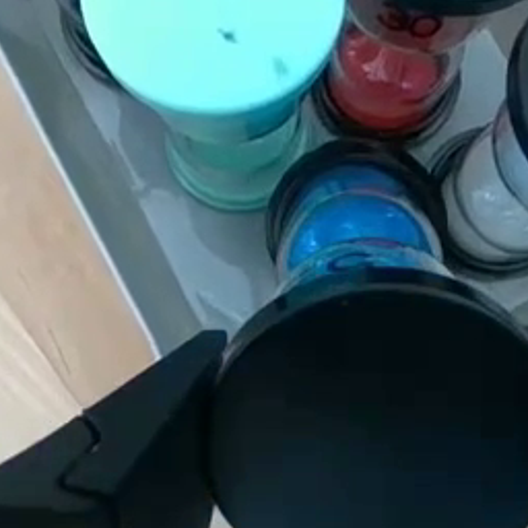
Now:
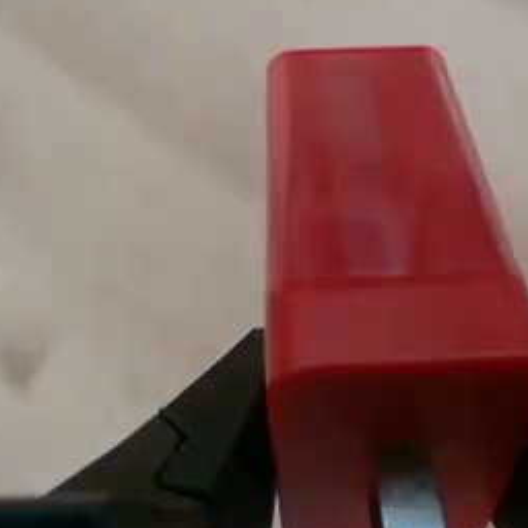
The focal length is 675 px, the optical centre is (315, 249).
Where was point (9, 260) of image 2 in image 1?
out of view
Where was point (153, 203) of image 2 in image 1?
out of view
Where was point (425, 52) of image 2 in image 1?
out of view
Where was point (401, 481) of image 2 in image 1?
moved
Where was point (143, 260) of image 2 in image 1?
out of view
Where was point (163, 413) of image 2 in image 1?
on the gripper
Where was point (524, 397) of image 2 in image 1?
on the gripper
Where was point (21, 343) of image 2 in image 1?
out of view
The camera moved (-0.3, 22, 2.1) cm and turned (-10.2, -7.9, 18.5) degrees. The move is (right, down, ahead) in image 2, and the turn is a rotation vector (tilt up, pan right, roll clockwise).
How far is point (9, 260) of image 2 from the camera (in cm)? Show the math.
Match in image 1: out of view, so can't triangulate
Depth by eye ≈ 21.4 cm
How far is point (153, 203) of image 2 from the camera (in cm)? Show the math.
Match in image 1: out of view, so can't triangulate
Depth by eye ≈ 20.8 cm
